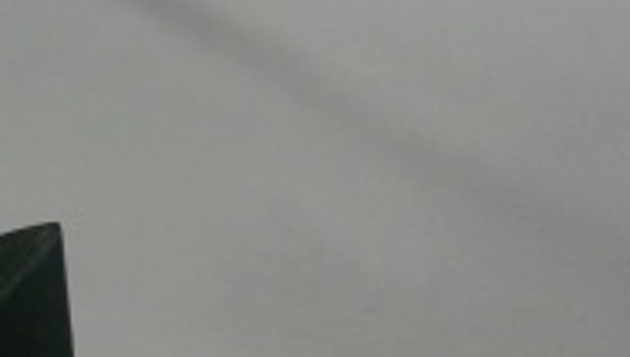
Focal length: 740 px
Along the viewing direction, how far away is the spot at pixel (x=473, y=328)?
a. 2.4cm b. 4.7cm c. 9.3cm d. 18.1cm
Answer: d
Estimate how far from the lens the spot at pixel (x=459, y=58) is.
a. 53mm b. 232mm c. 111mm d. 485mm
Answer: b
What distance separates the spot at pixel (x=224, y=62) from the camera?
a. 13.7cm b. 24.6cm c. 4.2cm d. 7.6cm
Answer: b
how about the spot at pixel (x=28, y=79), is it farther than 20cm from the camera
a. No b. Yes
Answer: b
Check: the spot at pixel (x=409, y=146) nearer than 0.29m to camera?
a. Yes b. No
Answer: a
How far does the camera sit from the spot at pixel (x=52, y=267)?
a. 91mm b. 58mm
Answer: a
